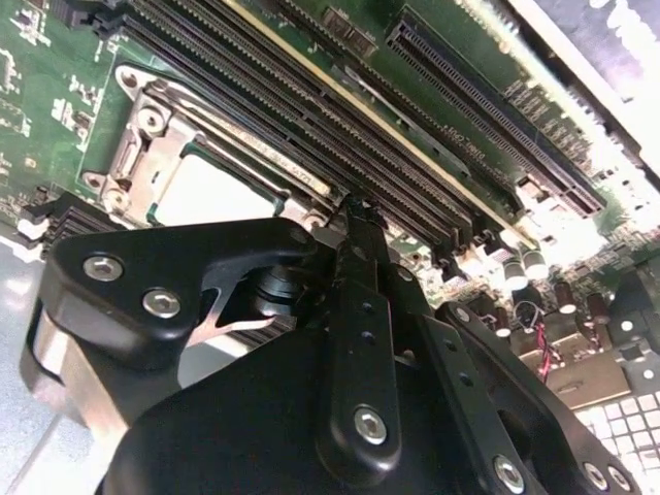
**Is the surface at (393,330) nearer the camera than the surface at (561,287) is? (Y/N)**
Y.

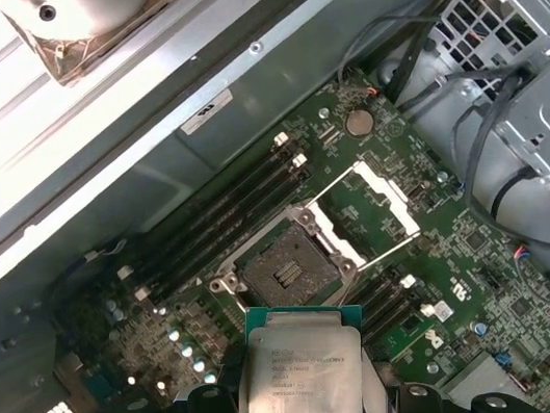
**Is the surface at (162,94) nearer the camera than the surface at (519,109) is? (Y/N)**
Y.

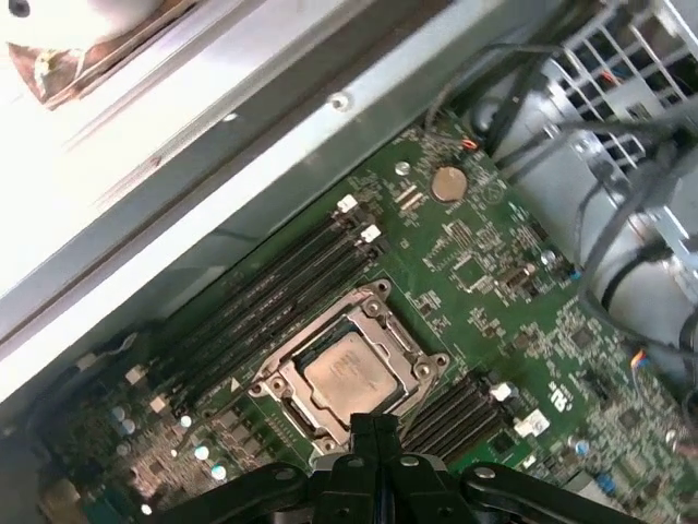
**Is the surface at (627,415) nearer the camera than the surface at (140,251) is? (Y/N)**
N.

